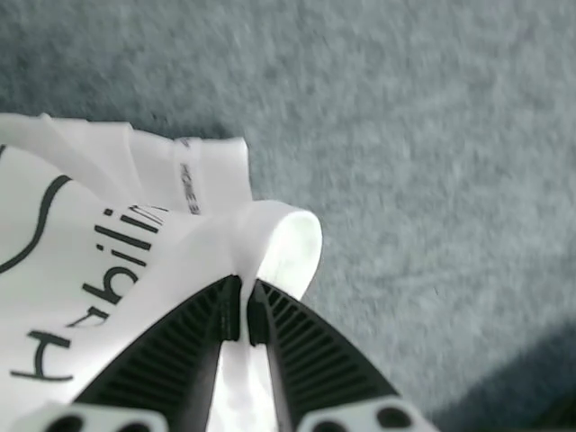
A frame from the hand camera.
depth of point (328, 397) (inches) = 3.2
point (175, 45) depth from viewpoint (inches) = 6.7
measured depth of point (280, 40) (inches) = 6.7
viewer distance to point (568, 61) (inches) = 6.9
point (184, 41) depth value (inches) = 6.7
